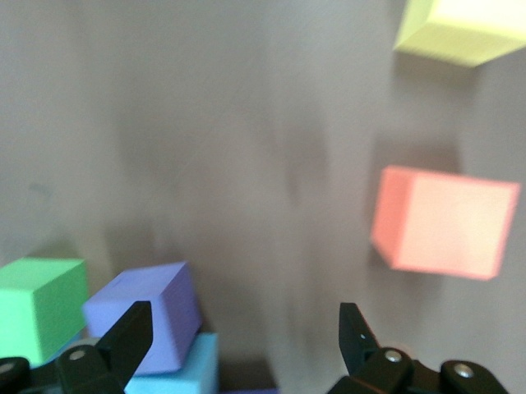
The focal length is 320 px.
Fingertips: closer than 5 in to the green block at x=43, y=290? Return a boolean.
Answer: False
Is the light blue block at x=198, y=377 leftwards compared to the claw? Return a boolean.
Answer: True
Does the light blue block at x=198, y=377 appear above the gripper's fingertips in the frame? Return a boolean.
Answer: False.
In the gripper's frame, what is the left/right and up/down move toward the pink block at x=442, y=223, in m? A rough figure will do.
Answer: Right: 0.12 m and up: 0.05 m.
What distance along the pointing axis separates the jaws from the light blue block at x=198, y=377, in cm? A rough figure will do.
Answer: About 7 cm.
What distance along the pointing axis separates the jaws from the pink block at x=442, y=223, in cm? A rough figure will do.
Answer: About 3 cm.
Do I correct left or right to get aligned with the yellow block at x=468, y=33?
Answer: Right.
